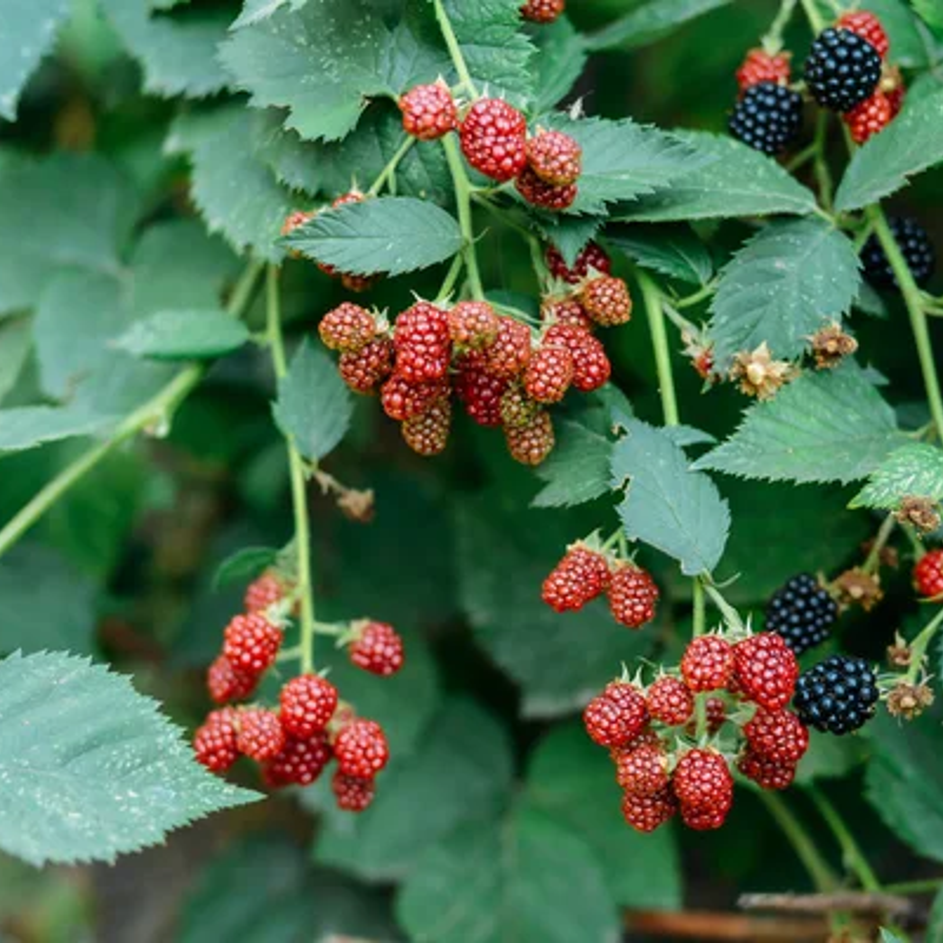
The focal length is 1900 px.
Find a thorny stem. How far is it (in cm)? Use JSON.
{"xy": [293, 472], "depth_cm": 51.0}
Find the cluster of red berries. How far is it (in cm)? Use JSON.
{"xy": [482, 359], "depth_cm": 45.2}
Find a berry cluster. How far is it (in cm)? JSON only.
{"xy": [298, 706], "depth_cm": 47.2}
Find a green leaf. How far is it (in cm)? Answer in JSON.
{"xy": [48, 762], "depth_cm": 44.4}
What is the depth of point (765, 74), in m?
0.517
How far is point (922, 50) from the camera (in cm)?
53.0
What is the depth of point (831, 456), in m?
0.469
